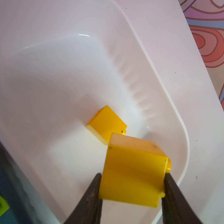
| the yellow brick at (134,153) distance from lens | 0.08 m. |
| the white tub at (45,77) distance from lens | 0.17 m. |
| the spot at pixel (19,110) distance from lens | 0.15 m. |
| the spot at pixel (68,193) distance from lens | 0.15 m. |
| the spot at pixel (126,173) distance from lens | 0.08 m. |
